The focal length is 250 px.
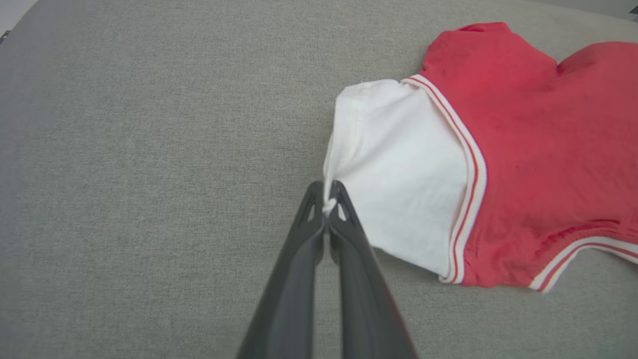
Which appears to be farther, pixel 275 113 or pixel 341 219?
pixel 275 113

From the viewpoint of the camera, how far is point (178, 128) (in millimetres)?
196

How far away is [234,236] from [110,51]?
21.7 centimetres

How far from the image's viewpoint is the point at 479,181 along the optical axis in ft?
0.541

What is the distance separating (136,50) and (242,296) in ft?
0.786

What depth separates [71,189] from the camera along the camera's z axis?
174 millimetres

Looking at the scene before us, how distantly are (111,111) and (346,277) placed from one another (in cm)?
23.7

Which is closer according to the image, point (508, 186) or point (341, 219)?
point (341, 219)

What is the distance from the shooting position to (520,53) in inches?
9.22

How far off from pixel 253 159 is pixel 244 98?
0.191 feet

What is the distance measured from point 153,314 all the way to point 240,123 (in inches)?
5.74

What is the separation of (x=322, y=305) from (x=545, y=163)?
0.651 feet

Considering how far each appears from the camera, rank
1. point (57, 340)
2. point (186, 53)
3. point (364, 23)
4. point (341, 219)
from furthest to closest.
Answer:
1. point (364, 23)
2. point (186, 53)
3. point (57, 340)
4. point (341, 219)

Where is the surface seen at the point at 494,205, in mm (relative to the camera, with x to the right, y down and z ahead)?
(126, 19, 179)

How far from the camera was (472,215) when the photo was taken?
0.554ft

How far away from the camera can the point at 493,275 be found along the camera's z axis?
7.04 inches

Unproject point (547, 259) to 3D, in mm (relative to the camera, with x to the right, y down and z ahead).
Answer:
(172, 60, 184)

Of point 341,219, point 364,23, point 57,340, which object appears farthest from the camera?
point 364,23

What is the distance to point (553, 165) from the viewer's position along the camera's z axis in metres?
0.187

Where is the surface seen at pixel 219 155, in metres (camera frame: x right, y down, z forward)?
(-0.077, -0.018, 0.191)

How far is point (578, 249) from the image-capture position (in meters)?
0.190

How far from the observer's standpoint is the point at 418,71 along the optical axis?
241 millimetres

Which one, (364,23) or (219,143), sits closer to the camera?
(219,143)
